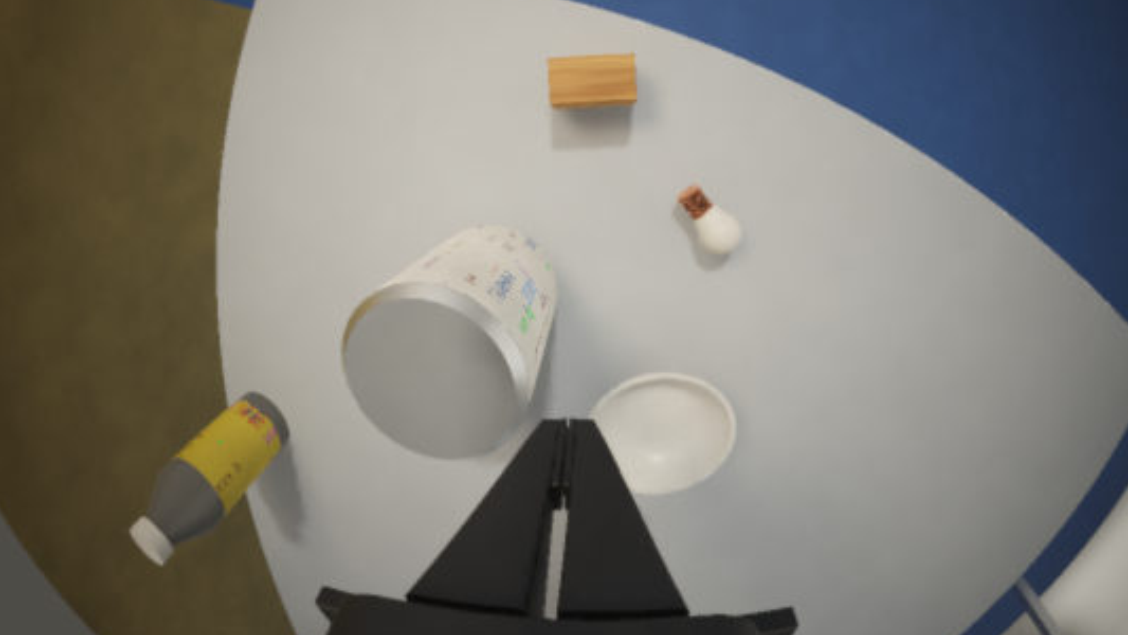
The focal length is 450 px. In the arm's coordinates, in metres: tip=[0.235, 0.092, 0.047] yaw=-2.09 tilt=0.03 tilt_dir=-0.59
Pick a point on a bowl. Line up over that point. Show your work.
Bowl: pixel (665, 430)
Where the gripper would land: (582, 312)
Gap right in the image ≈ 0.050 m
Gap up in the image ≈ -0.081 m
Image right, in the arm's axes = (cos(yaw), sin(yaw)) = (cos(-2.09), sin(-2.09)) = (-0.496, -0.868)
Image up, in the arm's axes = (-sin(yaw), cos(yaw)) = (0.868, -0.496)
Move = gap right · image right + gap up · image up = 0.050 · (-0.496, -0.868) + (-0.081) · (0.868, -0.496) = (-0.095, -0.003) m
Goal = tip + move = (0.235, 0.092) + (-0.095, -0.003) = (0.140, 0.089) m
Length of the move = √((-0.095)² + (-0.003)²) = 0.095 m
Lined up already (within 0.02 m)? 0.095 ≥ 0.02, so no
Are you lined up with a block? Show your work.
Block: pixel (591, 81)
Where the gripper would land: (582, 312)
Gap right in the image ≈ 0.008 m
Gap up in the image ≈ 0.123 m
Image right, in the arm's axes = (cos(yaw), sin(yaw)) = (cos(-2.09), sin(-2.09)) = (-0.496, -0.868)
Image up, in the arm's axes = (-sin(yaw), cos(yaw)) = (0.868, -0.496)
Move = gap right · image right + gap up · image up = 0.008 · (-0.496, -0.868) + 0.123 · (0.868, -0.496) = (0.103, -0.068) m
Goal = tip + move = (0.235, 0.092) + (0.103, -0.068) = (0.338, 0.024) m
Length of the move = √(0.103² + (-0.068)²) = 0.123 m
Lined up (within 0.02 m)? 0.123 ≥ 0.02, so no
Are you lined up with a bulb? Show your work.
Bulb: pixel (712, 223)
Where the gripper would land: (582, 312)
Gap right in the image ≈ 0.067 m
Gap up in the image ≈ 0.054 m
Image right, in the arm's axes = (cos(yaw), sin(yaw)) = (cos(-2.09), sin(-2.09)) = (-0.496, -0.868)
Image up, in the arm's axes = (-sin(yaw), cos(yaw)) = (0.868, -0.496)
Move = gap right · image right + gap up · image up = 0.067 · (-0.496, -0.868) + 0.054 · (0.868, -0.496) = (0.014, -0.085) m
Goal = tip + move = (0.235, 0.092) + (0.014, -0.085) = (0.249, 0.007) m
Length of the move = √(0.014² + (-0.085)²) = 0.086 m
Lined up (within 0.02 m)? 0.086 ≥ 0.02, so no
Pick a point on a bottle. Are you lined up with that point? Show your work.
Bottle: pixel (210, 475)
Where the gripper would land: (582, 312)
Gap right in the image ≈ -0.247 m
Gap up in the image ≈ -0.081 m
Image right, in the arm's axes = (cos(yaw), sin(yaw)) = (cos(-2.09), sin(-2.09)) = (-0.496, -0.868)
Image up, in the arm's axes = (-sin(yaw), cos(yaw)) = (0.868, -0.496)
Move = gap right · image right + gap up · image up = -0.247 · (-0.496, -0.868) + (-0.081) · (0.868, -0.496) = (0.052, 0.255) m
Goal = tip + move = (0.235, 0.092) + (0.052, 0.255) = (0.287, 0.347) m
Length of the move = √(0.052² + 0.255²) = 0.260 m
Lined up (within 0.02 m)? 0.260 ≥ 0.02, so no
